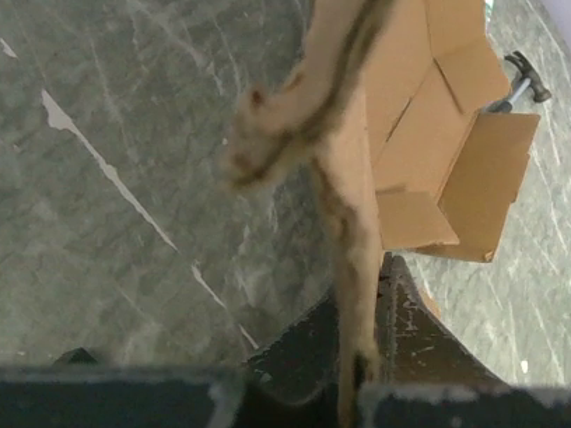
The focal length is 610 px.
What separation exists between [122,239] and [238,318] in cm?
7.5

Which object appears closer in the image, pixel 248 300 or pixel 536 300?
pixel 248 300

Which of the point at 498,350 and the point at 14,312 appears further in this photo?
the point at 498,350

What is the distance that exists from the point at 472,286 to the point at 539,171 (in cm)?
18.9

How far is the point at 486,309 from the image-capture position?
47.1 cm

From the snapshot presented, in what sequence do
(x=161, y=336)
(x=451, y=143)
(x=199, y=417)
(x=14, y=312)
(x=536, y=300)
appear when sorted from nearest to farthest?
(x=199, y=417) < (x=14, y=312) < (x=161, y=336) < (x=451, y=143) < (x=536, y=300)

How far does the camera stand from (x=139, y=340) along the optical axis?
313 millimetres

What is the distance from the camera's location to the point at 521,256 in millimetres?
520

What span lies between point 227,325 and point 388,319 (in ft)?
0.823

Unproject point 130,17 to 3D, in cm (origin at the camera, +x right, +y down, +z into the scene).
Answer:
(-8.5, -11.2, 36.2)

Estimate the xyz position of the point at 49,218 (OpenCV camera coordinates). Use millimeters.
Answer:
(-107, 2, 306)

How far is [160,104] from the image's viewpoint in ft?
1.169

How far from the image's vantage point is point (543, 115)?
0.623m

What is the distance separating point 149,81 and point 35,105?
0.062 m

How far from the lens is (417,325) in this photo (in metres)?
0.095

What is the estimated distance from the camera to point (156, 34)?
368mm

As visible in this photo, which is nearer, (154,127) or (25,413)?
(25,413)

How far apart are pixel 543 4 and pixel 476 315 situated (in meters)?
0.462

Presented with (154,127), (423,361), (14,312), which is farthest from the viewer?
(154,127)

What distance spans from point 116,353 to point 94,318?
0.064ft

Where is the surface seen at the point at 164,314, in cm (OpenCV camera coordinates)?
(-5.9, 5.0, 32.4)

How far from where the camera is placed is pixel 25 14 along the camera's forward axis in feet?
1.076

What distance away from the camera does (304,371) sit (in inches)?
3.13
